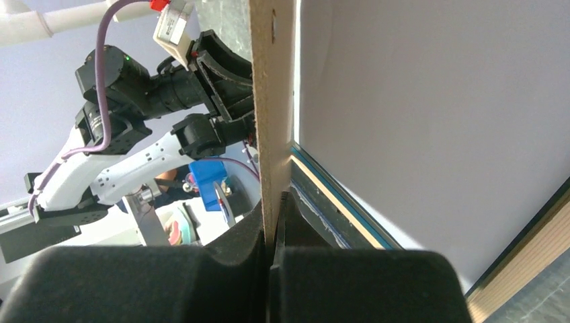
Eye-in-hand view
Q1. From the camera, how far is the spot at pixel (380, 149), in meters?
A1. Approximately 0.307 meters

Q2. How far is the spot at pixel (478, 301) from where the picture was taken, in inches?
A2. Approximately 10.4 inches

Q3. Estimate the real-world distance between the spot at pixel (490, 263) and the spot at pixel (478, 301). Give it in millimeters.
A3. Approximately 51 millimeters

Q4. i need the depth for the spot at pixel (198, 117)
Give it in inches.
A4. Approximately 22.9 inches

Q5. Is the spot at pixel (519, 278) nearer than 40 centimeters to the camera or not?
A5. Yes

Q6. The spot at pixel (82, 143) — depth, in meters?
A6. Approximately 0.423 meters

